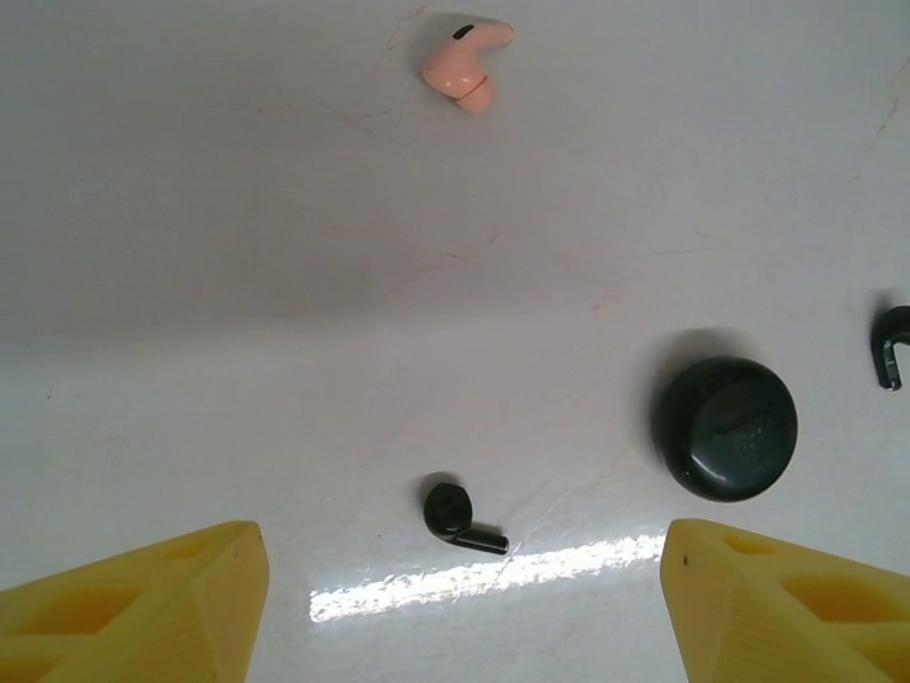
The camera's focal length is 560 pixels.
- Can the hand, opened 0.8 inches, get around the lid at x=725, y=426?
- No
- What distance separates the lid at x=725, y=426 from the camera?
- It's roughly 7 inches from the lens.
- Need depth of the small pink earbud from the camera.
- It's 6 inches away.
